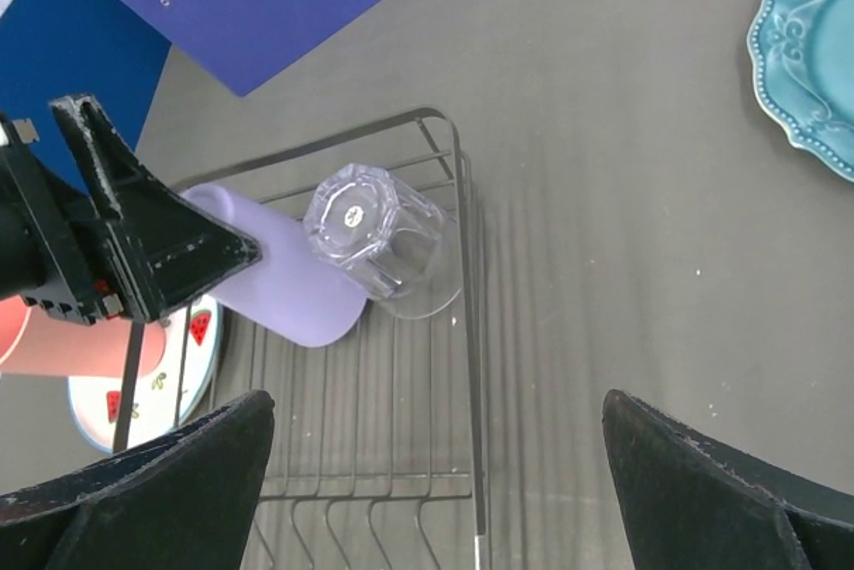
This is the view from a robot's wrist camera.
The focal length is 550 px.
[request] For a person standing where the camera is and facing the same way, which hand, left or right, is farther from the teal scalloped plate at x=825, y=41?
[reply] Left
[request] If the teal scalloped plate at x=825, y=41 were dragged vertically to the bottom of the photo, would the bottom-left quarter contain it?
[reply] No
